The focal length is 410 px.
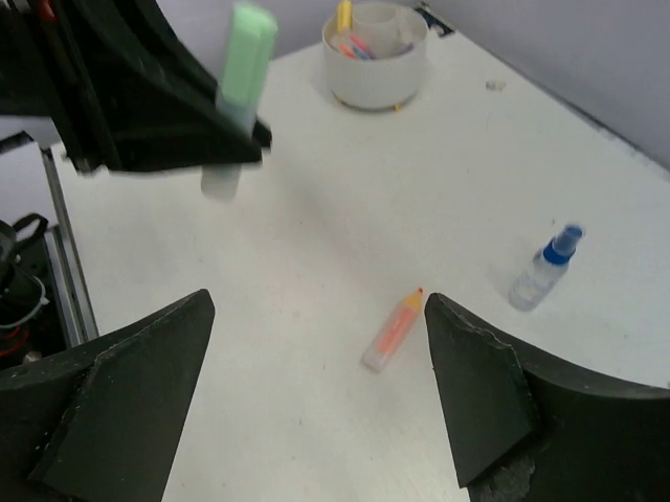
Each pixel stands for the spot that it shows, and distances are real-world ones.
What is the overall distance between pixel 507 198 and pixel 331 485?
1.283ft

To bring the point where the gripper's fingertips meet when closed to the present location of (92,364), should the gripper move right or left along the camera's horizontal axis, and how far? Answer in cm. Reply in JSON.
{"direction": "left", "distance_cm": 4.2}

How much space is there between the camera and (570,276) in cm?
45.8

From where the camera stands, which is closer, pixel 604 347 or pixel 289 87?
pixel 604 347

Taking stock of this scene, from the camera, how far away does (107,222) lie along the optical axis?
1.781 feet

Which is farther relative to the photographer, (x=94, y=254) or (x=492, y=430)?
(x=94, y=254)

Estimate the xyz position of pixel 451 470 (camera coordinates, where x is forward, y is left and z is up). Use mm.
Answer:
(365, -104, -191)

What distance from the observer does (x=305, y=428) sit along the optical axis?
392 mm

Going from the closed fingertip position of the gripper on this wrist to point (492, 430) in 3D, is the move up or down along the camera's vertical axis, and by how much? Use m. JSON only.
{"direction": "down", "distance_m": 0.021}

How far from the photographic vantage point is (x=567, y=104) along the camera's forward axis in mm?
631

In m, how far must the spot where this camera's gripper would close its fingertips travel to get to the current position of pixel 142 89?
0.154

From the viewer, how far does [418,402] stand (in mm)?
398

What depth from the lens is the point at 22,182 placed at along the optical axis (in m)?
0.588

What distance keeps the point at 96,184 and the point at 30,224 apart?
0.097 metres

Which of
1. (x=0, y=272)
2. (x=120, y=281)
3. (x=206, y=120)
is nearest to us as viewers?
(x=206, y=120)

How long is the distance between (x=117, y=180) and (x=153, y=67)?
43.4 centimetres

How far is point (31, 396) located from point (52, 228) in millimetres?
584

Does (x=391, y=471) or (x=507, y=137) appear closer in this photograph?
(x=391, y=471)

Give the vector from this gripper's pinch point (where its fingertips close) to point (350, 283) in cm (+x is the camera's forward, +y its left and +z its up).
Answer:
(32.1, -2.3, -1.4)

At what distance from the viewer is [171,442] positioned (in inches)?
4.48

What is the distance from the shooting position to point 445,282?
0.464 metres

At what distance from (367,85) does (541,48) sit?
0.969ft

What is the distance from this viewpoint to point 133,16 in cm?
21.3

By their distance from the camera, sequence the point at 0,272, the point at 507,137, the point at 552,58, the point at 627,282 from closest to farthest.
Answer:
1. the point at 0,272
2. the point at 627,282
3. the point at 507,137
4. the point at 552,58

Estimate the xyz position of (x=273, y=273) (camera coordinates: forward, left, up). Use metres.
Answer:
(0.484, 0.073, -0.019)

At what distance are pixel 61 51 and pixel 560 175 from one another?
549 mm

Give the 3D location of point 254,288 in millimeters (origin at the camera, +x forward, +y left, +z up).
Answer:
(476, 93, -36)
